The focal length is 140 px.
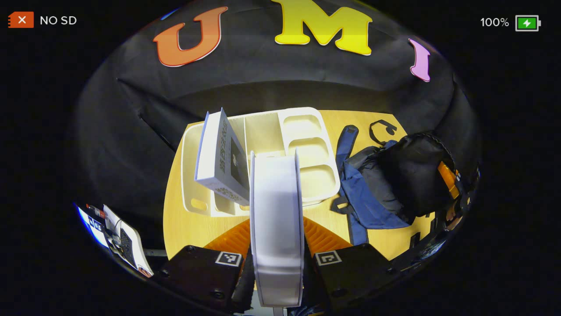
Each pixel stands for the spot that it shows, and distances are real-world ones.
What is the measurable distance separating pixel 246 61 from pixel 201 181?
0.451 m

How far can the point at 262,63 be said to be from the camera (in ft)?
1.221

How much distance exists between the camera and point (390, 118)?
56.4 centimetres

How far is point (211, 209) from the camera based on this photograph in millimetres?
372

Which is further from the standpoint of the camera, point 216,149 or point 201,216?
point 201,216

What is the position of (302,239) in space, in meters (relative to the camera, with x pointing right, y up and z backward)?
(0.017, -0.067, -0.087)

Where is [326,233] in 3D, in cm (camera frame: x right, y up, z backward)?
(3.9, -7.0, -9.8)

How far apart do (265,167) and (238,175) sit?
0.553 ft

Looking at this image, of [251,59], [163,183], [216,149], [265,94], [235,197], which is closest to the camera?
[216,149]

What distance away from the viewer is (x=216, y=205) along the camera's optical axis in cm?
25.9

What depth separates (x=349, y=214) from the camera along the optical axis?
0.347m

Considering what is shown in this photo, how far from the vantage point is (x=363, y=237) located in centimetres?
30.6

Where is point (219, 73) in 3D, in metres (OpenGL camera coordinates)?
(-0.212, 0.349, -0.377)

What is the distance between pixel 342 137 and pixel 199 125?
19.24 inches

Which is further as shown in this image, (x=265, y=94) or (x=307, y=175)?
(x=265, y=94)

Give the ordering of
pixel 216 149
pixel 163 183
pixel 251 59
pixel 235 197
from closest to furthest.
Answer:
pixel 216 149 < pixel 235 197 < pixel 251 59 < pixel 163 183

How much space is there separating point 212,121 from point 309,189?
0.783 ft

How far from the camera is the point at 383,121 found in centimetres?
54.1

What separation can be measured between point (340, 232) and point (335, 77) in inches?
23.77

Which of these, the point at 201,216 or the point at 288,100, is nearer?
the point at 201,216

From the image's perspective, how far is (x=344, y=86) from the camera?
1.492 ft

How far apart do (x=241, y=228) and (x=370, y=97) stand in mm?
715

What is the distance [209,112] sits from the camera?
529 mm
